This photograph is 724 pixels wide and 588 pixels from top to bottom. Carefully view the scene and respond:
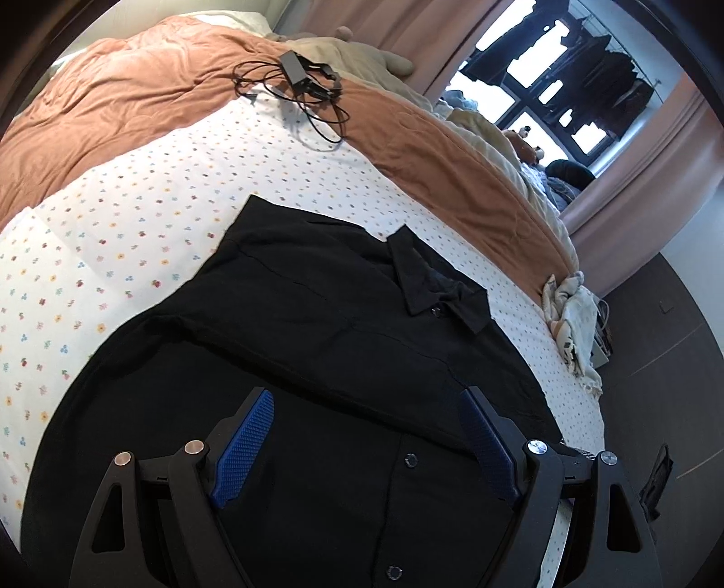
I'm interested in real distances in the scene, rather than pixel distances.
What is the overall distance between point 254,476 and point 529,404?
15.60 inches

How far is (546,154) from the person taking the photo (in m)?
1.667

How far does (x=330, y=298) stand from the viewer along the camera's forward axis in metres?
0.268

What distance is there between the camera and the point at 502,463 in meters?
0.069

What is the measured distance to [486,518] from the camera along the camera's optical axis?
209 millimetres

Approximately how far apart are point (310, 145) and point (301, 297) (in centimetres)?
37.2

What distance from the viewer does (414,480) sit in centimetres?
21.2

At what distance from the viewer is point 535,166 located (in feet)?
5.408

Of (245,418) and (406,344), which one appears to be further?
(406,344)

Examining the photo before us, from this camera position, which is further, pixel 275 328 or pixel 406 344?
pixel 406 344

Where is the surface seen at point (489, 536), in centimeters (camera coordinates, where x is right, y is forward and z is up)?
(12.9, 19.4, -22.8)

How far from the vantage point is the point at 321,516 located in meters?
0.156

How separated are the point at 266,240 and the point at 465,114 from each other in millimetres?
965

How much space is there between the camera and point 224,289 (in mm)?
203

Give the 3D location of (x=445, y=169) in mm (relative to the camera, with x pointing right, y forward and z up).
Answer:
(189, 559, 332)

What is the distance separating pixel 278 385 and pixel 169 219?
21.2cm

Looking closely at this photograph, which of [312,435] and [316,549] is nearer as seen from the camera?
[316,549]

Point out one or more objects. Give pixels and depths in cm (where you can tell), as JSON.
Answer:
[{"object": "brown blanket", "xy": [136, 91]}, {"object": "black button-up shirt", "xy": [317, 344], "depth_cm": 23.1}, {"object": "crumpled pale cloth", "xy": [575, 317], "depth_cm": 64.1}, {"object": "flowered bedsheet", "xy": [136, 217], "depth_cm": 20.5}]
